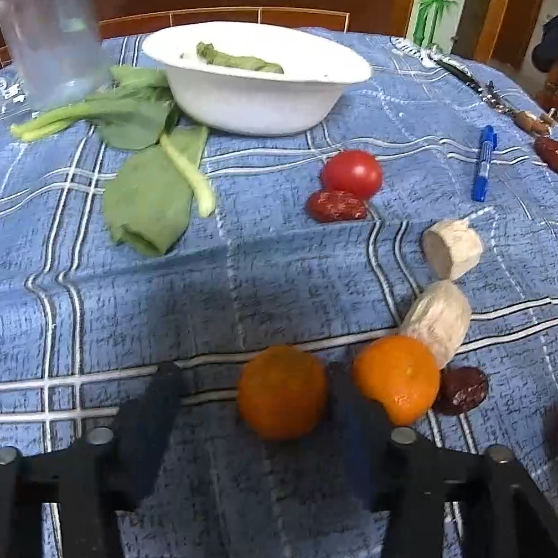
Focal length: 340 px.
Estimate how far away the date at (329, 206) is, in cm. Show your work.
True size: about 3.1 cm
Edges: (305, 206), (366, 206)
Apparent size = 366 - 305 = 61 px
Distance from the camera = focal length * true size / apparent size = 340 * 3.1 / 61 = 17.3 cm
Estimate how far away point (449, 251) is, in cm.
13.9
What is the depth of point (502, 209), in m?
0.181
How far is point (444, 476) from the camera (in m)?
0.061
